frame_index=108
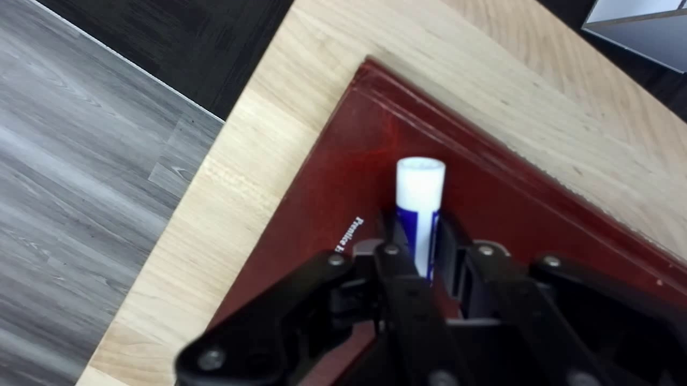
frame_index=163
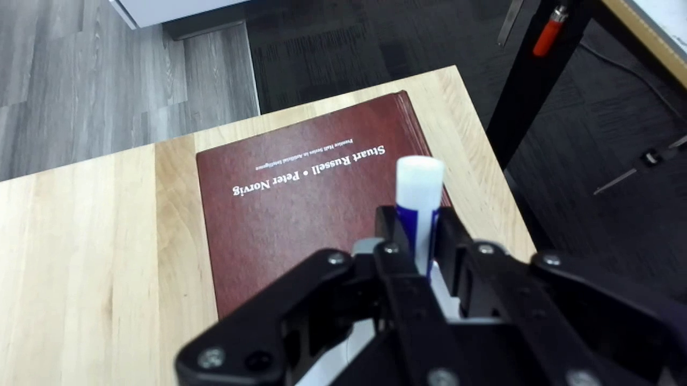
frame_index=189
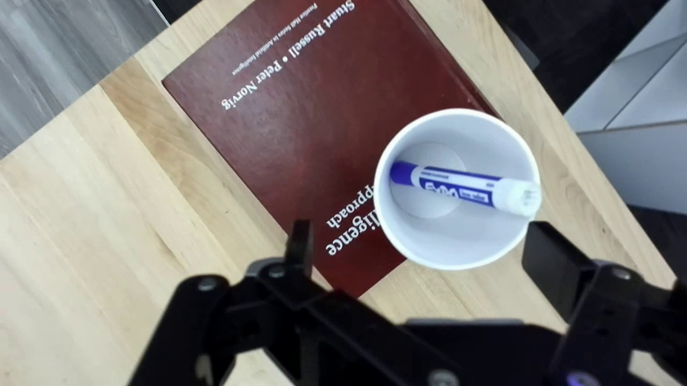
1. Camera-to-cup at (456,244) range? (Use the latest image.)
236 millimeters.
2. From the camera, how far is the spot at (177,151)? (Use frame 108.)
1097 millimeters.
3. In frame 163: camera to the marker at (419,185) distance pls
158 millimeters.
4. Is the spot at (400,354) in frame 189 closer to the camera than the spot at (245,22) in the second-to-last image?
Yes.
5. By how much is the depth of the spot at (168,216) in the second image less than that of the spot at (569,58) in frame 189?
814 millimeters.
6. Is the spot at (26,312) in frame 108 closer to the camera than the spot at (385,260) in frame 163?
No.
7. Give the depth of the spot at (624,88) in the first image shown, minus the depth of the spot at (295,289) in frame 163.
88 millimeters.
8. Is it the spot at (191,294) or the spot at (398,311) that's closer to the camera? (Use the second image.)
The spot at (398,311).
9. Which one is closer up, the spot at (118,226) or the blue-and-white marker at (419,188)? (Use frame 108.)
The blue-and-white marker at (419,188).
